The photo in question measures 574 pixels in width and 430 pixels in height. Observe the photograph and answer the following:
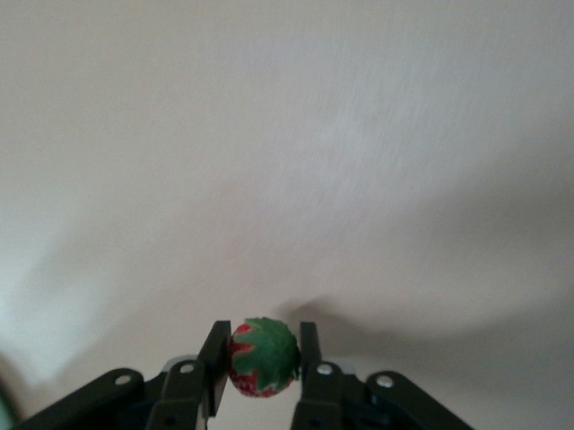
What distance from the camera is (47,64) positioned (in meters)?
0.237

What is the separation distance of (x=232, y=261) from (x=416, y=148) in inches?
4.26

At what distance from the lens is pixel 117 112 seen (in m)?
0.213

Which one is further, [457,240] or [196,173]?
[196,173]

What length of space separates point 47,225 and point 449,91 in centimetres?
28.2

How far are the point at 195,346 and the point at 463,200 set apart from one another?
0.170m

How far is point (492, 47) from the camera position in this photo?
0.120 meters

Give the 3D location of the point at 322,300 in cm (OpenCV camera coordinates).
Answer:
(1.6, 4.0, 16.5)

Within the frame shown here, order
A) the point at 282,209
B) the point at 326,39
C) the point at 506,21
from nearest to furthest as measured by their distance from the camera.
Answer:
1. the point at 506,21
2. the point at 326,39
3. the point at 282,209

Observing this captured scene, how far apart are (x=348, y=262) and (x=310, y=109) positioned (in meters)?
0.070

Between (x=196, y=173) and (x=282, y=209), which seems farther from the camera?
(x=196, y=173)

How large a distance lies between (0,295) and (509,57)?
40.4cm

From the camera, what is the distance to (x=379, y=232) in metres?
0.148

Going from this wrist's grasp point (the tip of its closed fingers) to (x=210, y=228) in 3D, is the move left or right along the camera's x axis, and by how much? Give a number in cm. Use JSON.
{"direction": "left", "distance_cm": 3.3}

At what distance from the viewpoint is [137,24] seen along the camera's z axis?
0.644 ft

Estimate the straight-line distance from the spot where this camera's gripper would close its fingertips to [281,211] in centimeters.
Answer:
6.3

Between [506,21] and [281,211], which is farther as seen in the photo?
[281,211]

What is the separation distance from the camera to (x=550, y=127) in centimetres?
11.5

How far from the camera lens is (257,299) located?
0.183 meters

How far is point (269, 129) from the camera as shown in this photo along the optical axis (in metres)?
0.166

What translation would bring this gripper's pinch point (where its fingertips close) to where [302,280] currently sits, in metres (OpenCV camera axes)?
(0.017, -0.028, 0.005)

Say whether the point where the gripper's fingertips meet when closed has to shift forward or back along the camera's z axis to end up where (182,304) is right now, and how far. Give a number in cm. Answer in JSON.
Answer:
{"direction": "forward", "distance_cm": 4.5}

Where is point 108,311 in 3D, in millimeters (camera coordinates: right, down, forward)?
(-128, 67, 244)

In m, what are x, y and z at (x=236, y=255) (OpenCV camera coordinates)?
(-0.028, 0.021, 0.185)

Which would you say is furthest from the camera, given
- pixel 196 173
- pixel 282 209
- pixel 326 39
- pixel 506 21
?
pixel 196 173

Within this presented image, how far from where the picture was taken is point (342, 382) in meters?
0.112

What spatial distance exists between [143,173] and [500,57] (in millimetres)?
188
